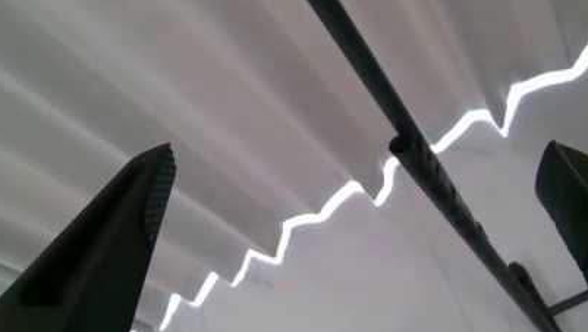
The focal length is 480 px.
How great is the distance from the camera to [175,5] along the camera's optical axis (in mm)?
982

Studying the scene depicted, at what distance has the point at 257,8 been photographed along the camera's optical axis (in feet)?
3.415

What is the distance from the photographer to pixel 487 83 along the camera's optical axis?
1261mm

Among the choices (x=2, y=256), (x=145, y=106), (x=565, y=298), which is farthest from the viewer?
(x=2, y=256)

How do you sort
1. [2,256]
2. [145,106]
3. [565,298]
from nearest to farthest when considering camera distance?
[565,298] < [145,106] < [2,256]

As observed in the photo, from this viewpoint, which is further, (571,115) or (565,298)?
(571,115)

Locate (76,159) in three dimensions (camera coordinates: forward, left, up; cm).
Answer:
(119.1, 53.2, 1.6)

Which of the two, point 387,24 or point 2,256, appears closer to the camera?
point 387,24

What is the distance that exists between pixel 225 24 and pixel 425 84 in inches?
21.80

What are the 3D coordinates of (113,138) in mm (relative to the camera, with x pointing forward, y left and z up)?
(1170, 435, 66)

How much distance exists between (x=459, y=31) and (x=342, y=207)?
623mm

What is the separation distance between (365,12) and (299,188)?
0.564 metres

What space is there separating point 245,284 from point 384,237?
502 millimetres

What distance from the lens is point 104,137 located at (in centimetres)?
116.2

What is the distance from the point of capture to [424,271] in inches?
47.33

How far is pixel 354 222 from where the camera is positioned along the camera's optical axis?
4.649 feet

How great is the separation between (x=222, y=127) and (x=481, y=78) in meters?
0.700

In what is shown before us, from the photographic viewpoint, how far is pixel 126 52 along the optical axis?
3.411 feet

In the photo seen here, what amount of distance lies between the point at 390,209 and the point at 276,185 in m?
0.342

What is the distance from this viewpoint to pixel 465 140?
134.9 centimetres

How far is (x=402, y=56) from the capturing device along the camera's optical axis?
3.872 ft

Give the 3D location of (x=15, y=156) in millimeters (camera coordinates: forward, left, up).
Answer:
(1147, 656, 23)
